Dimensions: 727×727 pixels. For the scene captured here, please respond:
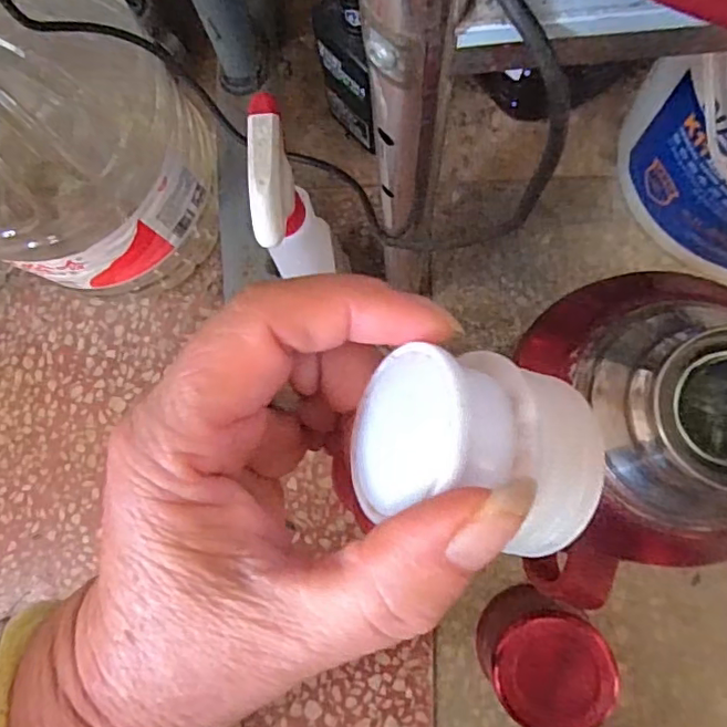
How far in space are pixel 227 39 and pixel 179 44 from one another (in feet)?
0.46

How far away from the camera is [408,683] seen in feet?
1.98

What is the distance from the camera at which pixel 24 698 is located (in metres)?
0.14

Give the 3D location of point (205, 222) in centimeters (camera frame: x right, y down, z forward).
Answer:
(-16.6, -14.7, 61.9)

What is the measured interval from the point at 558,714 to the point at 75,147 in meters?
0.57

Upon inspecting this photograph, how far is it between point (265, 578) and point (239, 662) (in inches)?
0.68

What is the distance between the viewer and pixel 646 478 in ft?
0.94

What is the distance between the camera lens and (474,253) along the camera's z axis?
2.108 feet

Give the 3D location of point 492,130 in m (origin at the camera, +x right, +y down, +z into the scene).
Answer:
(0.134, -0.249, 0.656)

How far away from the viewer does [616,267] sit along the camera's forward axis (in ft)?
2.10

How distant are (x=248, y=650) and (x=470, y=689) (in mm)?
552

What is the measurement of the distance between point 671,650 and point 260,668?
598mm

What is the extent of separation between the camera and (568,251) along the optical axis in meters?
0.65

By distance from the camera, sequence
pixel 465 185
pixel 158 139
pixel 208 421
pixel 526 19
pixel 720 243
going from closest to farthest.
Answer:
pixel 208 421 → pixel 526 19 → pixel 158 139 → pixel 720 243 → pixel 465 185

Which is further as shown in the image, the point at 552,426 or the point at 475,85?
the point at 475,85

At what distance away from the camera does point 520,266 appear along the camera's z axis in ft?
2.11

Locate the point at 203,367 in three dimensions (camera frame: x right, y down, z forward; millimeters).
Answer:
(-32, 1, 119)

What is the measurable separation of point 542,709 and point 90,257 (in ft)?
1.71

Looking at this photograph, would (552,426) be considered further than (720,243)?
No

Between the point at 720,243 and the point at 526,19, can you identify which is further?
the point at 720,243

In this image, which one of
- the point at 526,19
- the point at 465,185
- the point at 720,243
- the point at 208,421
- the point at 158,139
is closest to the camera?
the point at 208,421

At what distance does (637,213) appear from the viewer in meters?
0.63

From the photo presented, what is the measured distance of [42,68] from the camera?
36.4 centimetres
